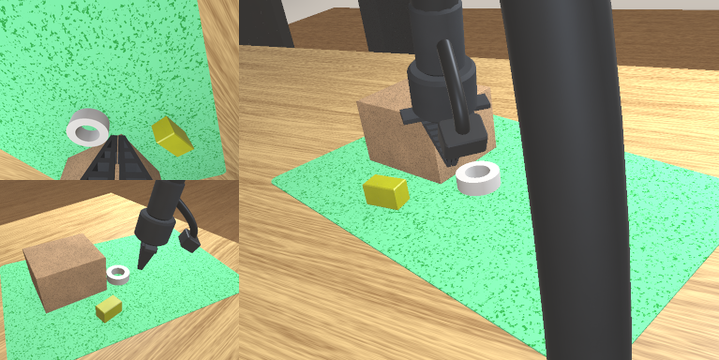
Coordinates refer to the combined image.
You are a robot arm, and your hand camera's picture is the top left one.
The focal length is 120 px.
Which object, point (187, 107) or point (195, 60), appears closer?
point (195, 60)

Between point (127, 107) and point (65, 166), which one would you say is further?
point (65, 166)

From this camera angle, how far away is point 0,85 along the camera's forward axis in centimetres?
14.1

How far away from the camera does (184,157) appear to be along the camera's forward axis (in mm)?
218

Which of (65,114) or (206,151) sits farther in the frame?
(206,151)

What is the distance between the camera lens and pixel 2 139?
19.3 cm

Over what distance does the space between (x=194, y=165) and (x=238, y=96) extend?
0.532ft

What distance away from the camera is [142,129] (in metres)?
0.180

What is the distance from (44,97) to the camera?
0.492ft

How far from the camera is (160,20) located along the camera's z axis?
4.21 inches

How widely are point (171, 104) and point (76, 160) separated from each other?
177 millimetres

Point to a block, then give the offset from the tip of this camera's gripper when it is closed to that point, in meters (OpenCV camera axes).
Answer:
(171, 137), offset (0.065, 0.017, 0.051)

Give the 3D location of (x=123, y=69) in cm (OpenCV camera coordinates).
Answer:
(0.5, -2.2, 13.1)

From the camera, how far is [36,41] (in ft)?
0.380

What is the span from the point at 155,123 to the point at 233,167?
22.3cm

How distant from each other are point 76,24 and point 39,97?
0.102 metres

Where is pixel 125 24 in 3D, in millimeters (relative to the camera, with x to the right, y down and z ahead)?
(6, -60, 108)

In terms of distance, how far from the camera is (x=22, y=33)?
0.112 meters
